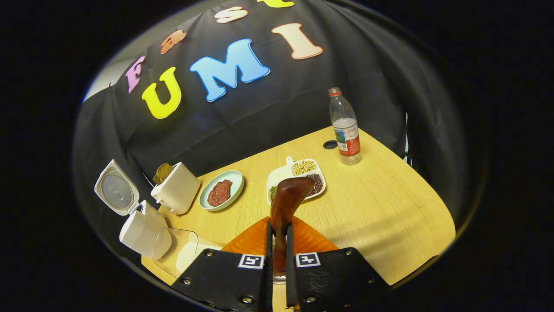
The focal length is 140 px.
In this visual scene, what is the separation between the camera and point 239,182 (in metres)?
0.481

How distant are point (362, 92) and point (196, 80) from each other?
2.762ft

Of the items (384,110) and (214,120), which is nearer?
(384,110)

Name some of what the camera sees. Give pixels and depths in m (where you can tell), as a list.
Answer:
- water bottle (345, 128)
- wooden table (381, 208): 0.202 m
- dark wooden spoon (289, 194): 0.091 m
- white rice cooker (140, 229)

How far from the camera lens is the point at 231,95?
585 mm

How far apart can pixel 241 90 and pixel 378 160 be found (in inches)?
25.24

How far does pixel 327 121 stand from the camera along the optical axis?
65.5 centimetres

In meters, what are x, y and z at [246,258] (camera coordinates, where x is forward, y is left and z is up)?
(0.060, 0.020, -0.068)

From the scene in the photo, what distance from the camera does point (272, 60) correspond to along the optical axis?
0.493m

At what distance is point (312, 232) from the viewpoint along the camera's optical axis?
3.92 inches

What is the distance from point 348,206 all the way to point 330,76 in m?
0.631

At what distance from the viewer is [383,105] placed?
18.54 inches

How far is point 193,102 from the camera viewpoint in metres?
0.583

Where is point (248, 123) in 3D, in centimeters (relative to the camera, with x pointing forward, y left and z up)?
(66.6, 15.4, 19.5)

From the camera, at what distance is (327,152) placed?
0.436 metres

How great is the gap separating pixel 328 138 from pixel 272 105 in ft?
1.038

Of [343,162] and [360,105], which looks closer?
[343,162]

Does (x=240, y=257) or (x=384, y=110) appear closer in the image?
(x=240, y=257)
